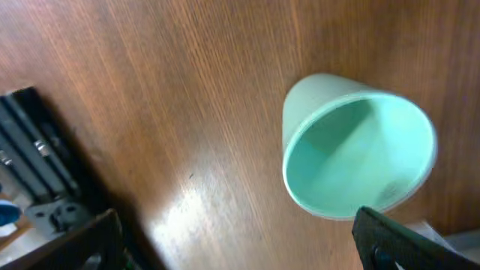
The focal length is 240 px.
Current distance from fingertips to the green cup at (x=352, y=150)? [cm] 12.0 cm.
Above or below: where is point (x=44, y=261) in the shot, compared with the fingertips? Below.
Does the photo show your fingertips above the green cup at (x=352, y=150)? No.
